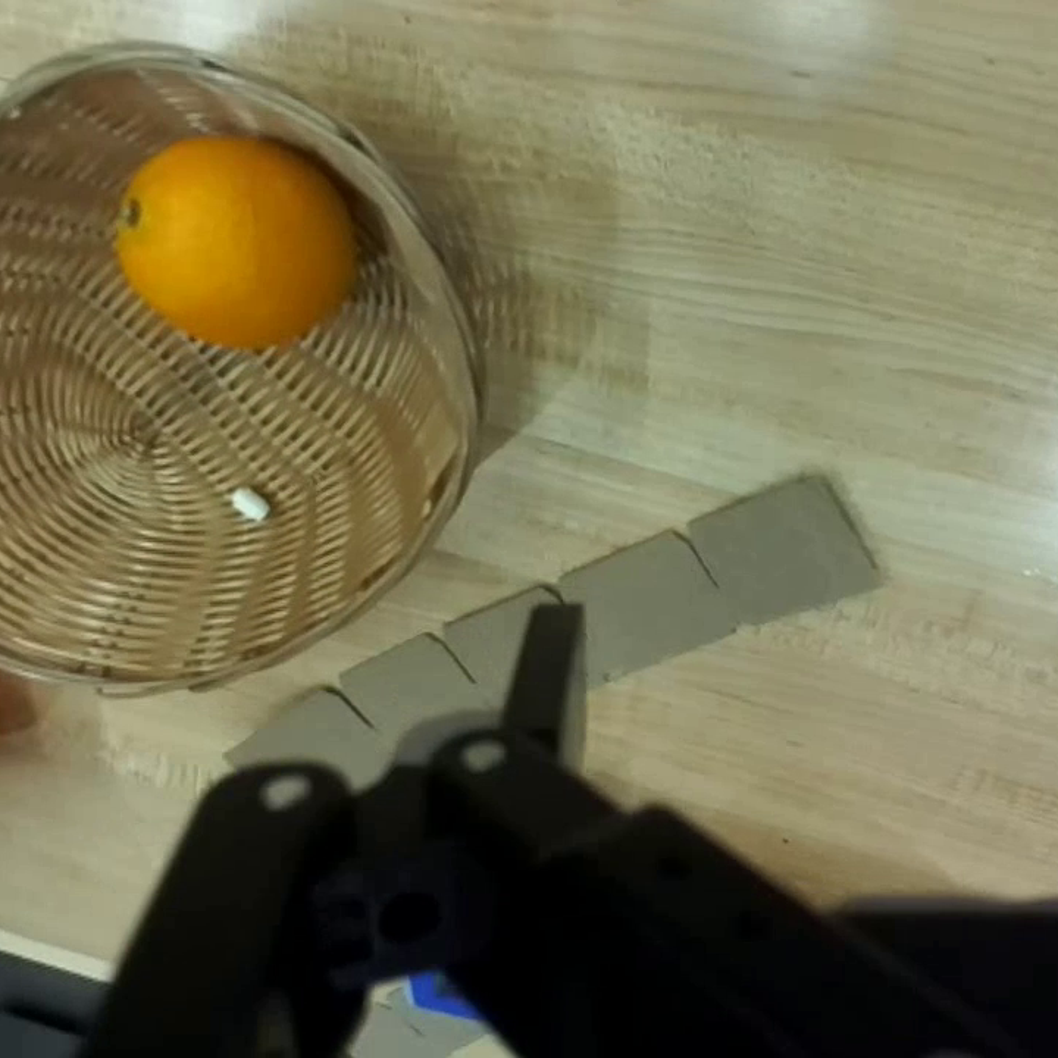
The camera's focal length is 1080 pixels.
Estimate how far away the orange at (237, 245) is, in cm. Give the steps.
Real size ≈ 5.3 cm
Endpoints: (228, 349), (247, 137)
Size in pixels = √((247 - 228)² + (349 - 137)²) = 213 px
Distance = focal length · real size / size in pixels = 1080 · 5.3 / 213 = 26.9 cm
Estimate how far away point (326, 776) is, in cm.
10.9
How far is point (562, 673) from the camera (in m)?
0.133
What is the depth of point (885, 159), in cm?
28.4
